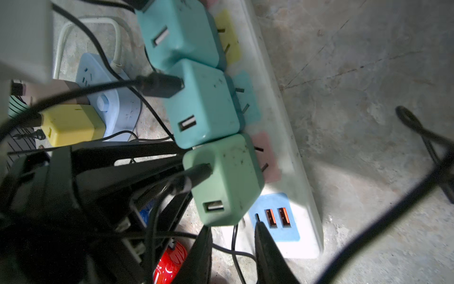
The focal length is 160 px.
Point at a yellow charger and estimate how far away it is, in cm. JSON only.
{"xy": [73, 125], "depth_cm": 17.3}
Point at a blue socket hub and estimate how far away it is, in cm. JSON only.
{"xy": [108, 103], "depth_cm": 19.0}
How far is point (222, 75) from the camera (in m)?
0.101
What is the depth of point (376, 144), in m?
0.109
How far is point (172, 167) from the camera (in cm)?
10.4
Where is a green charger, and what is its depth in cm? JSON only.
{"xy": [226, 179], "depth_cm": 8.1}
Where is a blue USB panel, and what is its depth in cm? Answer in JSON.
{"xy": [275, 219], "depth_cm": 11.8}
